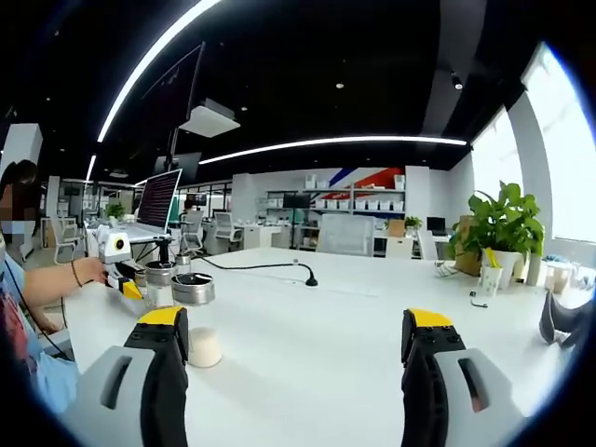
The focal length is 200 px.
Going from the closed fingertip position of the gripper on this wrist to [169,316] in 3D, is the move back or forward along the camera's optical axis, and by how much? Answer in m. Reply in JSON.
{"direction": "back", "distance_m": 0.043}

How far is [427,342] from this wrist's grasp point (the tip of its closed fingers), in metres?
0.083

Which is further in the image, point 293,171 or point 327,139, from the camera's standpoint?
point 293,171

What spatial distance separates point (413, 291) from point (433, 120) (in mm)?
3561

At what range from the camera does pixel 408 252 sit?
2.460m

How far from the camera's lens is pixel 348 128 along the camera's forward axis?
360.1 cm

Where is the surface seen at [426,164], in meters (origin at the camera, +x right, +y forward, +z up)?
(3.494, 4.290, 1.568)

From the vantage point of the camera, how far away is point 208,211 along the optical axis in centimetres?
542.1

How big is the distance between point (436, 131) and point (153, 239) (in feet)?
14.297

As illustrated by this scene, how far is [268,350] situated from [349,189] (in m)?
5.032

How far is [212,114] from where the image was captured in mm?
2517

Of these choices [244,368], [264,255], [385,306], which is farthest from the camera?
[264,255]

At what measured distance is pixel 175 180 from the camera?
2.014 ft

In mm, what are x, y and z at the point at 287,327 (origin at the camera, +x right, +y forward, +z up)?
(-16, 323, -191)

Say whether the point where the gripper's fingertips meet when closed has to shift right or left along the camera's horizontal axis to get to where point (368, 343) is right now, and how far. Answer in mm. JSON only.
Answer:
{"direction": "right", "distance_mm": 107}

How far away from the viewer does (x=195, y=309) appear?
0.182 meters

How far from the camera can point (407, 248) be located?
2473 millimetres

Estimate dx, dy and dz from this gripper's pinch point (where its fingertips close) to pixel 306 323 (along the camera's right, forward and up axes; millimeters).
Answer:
(9, 212, -137)

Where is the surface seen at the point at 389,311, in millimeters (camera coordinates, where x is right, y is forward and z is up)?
(211, 376, -201)

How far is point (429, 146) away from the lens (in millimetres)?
3592

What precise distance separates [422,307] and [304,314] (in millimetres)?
285

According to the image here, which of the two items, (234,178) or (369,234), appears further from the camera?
(234,178)

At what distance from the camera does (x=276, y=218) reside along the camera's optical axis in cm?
546.1

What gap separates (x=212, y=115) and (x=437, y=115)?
12.213 feet

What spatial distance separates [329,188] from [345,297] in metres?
4.968

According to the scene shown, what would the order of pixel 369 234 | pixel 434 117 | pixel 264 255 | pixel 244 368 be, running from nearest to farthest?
pixel 244 368
pixel 264 255
pixel 369 234
pixel 434 117

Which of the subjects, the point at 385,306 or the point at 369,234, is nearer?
the point at 385,306
